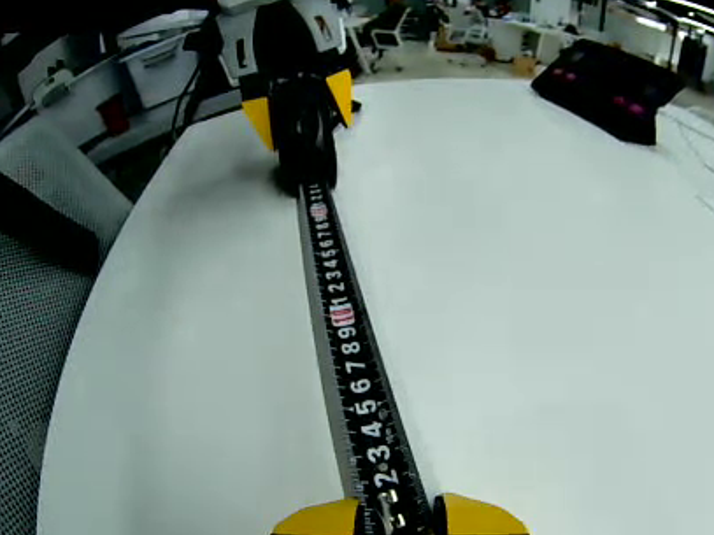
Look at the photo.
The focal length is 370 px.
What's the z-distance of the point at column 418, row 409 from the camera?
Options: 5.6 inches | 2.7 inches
5.6 inches

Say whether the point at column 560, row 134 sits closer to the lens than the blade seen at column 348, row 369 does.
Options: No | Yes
No

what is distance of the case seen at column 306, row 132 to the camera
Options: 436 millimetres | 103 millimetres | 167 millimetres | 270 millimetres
270 millimetres

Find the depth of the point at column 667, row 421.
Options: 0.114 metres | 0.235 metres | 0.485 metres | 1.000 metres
0.114 metres

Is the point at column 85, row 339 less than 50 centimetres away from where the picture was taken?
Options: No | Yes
Yes

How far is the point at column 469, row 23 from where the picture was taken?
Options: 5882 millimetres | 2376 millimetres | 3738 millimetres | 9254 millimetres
3738 millimetres

